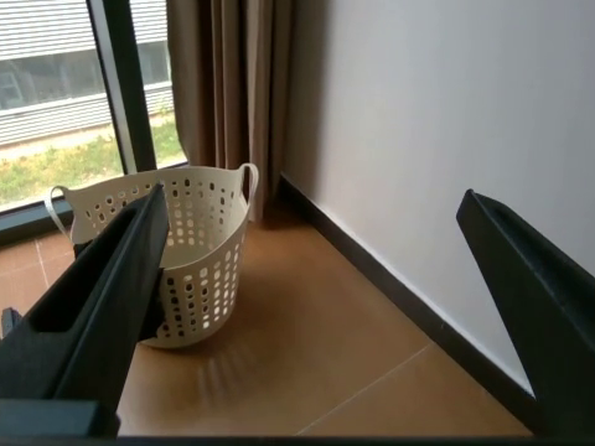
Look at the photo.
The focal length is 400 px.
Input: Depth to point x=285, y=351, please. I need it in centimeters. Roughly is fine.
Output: 97 centimeters
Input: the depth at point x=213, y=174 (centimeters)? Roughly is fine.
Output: 107 centimeters
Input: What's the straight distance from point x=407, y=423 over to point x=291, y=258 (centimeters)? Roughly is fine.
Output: 53 centimeters
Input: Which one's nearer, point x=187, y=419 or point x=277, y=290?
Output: point x=187, y=419
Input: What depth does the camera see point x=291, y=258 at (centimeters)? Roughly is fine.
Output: 120 centimeters
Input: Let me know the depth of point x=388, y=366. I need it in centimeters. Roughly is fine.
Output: 96 centimeters
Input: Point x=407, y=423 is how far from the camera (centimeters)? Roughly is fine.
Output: 86 centimeters
